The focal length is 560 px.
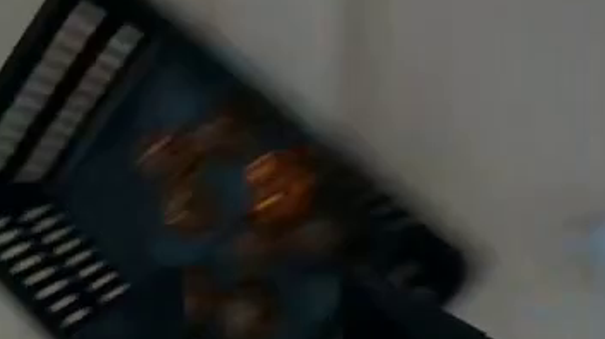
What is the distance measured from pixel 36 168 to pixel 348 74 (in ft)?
0.413

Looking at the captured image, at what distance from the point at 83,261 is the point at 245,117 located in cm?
8.3

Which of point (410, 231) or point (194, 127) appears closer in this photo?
point (410, 231)

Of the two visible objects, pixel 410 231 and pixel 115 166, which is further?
pixel 115 166

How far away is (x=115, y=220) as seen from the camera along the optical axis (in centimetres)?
21.7

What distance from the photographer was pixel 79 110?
0.687 ft

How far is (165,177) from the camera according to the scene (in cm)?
21.4

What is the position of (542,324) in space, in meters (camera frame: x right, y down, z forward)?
(0.079, 0.052, 0.199)

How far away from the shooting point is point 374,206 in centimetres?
19.4

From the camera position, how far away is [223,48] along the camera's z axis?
8.44 inches

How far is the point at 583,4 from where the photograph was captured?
0.196 meters

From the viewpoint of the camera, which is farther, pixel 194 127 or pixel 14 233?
pixel 194 127

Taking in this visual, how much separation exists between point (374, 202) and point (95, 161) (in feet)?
0.368

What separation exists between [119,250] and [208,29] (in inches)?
3.72

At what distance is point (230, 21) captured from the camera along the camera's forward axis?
214 mm

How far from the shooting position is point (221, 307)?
8.21 inches

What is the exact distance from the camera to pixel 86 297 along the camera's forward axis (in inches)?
7.44

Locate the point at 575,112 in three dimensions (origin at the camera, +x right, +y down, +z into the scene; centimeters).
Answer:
(8.6, -1.8, 19.7)

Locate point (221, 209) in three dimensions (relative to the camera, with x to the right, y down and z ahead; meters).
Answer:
(-0.031, 0.015, 0.211)

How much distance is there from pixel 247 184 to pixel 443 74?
0.255 ft

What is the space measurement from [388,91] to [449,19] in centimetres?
3.1
